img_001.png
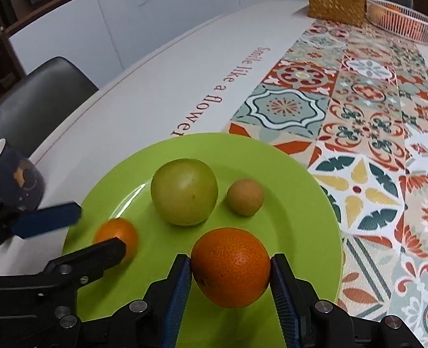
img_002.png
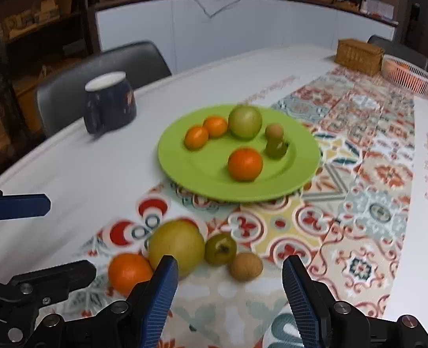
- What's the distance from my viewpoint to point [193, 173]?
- Around 29.1 centimetres.
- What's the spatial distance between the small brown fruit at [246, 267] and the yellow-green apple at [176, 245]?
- It comes to 6.1 centimetres.
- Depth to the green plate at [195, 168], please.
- Roughly 30.3 centimetres from the viewpoint.
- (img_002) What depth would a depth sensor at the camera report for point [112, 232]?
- Looks like 24.6 centimetres.
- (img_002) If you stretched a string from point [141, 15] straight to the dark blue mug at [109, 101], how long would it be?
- I get 80.4 centimetres.
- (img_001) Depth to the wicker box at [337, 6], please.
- That's 48.1 centimetres.
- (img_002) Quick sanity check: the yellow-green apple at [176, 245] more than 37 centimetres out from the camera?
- no
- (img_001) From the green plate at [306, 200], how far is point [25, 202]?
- 29.7 centimetres
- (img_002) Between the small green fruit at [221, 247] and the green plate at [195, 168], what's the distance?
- Somewhere around 12.6 centimetres.
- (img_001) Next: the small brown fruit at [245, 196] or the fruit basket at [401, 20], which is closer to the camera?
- Closer: the small brown fruit
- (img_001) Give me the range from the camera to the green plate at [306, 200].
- Roughly 16.9 centimetres from the viewpoint.
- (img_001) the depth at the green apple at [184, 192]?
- The depth is 16.3 centimetres.
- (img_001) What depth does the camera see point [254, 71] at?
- I'd say 34.7 centimetres.
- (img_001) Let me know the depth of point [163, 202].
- Close to 16.8 centimetres.
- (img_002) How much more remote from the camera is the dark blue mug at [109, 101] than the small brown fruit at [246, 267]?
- Close to 17.7 centimetres.
